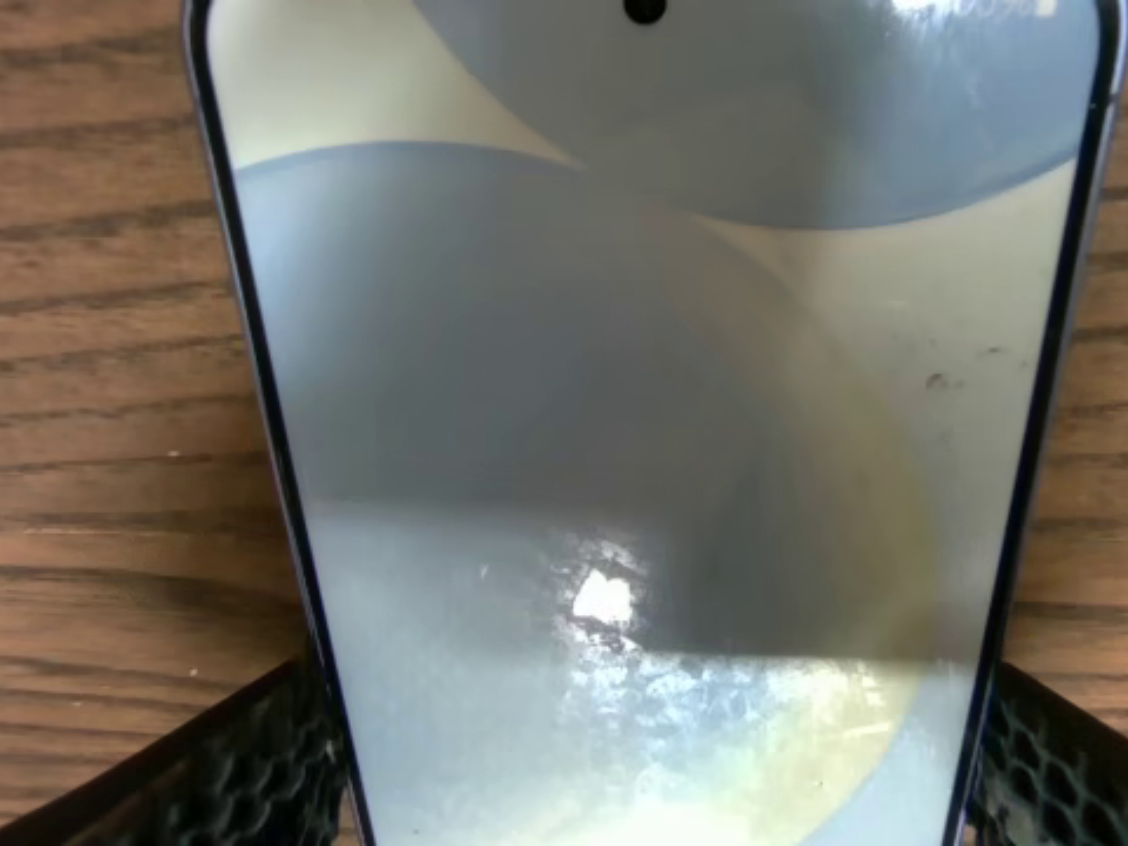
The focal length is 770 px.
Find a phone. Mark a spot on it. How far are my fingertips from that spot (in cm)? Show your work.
Where the fingertips would meet: pixel (657, 694), depth ≈ 9.5 cm
Phone: pixel (663, 424), depth ≈ 7.0 cm
Ahead = object depth - fingertip depth = 7.0 - 9.5 = -2.5 cm
Right of the fingertips ≈ 0.1 cm
Down from the fingertips ≈ -3.4 cm
Straight-line distance = √(ahead² + right² + down²) = √((-2.5)² + 0.1² + (-3.4)²) = 4.2 cm
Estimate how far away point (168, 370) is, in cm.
8.0
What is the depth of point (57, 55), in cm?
6.8
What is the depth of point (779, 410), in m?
0.069
